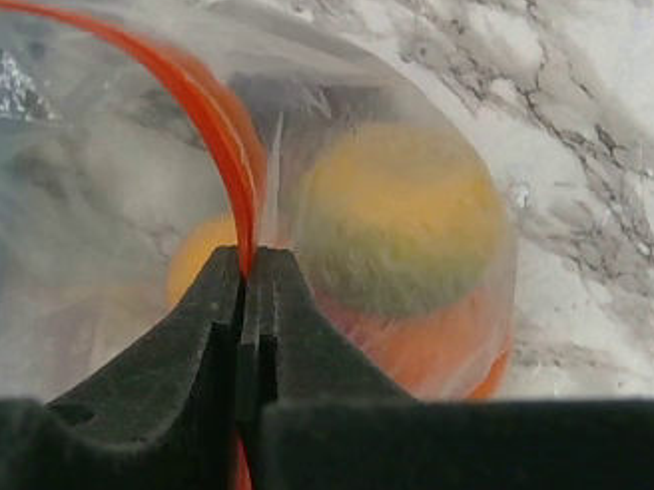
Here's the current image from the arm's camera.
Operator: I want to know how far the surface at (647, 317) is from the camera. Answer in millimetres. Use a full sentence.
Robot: The estimated depth of the surface at (647, 317) from the camera is 371 mm.
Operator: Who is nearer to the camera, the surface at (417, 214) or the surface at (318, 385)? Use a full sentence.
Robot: Weighing the surface at (417, 214) against the surface at (318, 385) for camera distance, the nearer is the surface at (318, 385).
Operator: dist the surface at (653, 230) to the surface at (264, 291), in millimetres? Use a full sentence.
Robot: Taking depth into account, the surface at (653, 230) and the surface at (264, 291) are 303 mm apart.
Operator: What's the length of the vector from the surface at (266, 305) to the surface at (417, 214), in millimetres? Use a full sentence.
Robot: Going straight from the surface at (266, 305) to the surface at (417, 214) covers 84 mm.
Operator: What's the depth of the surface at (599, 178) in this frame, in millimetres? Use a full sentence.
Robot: The surface at (599, 178) is at a depth of 375 mm.
